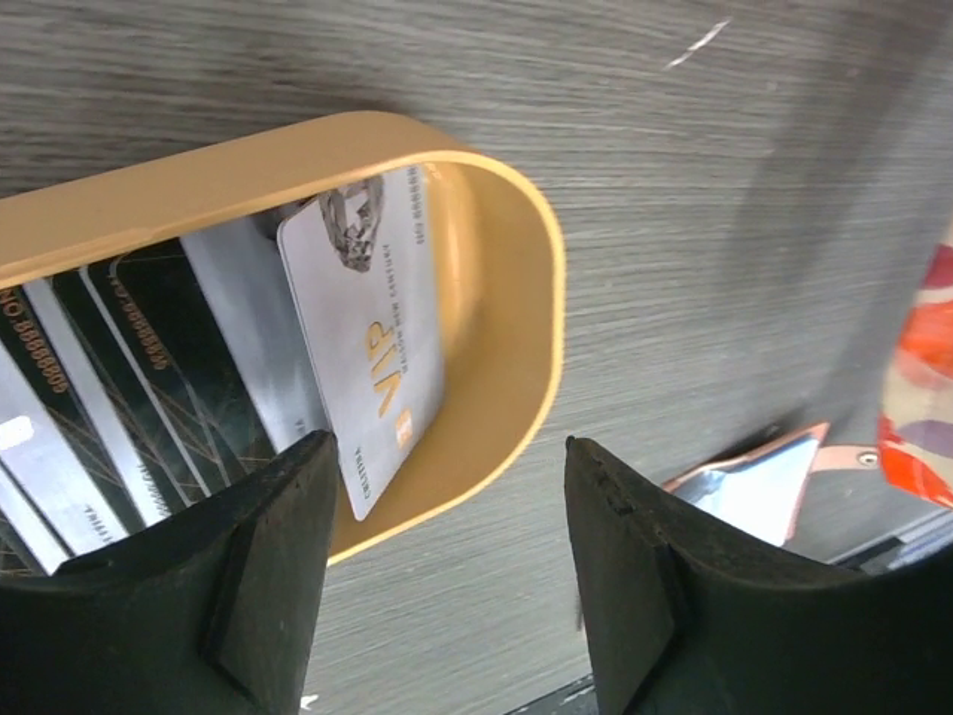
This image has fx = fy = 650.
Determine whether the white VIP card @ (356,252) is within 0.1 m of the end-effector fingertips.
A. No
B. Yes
B
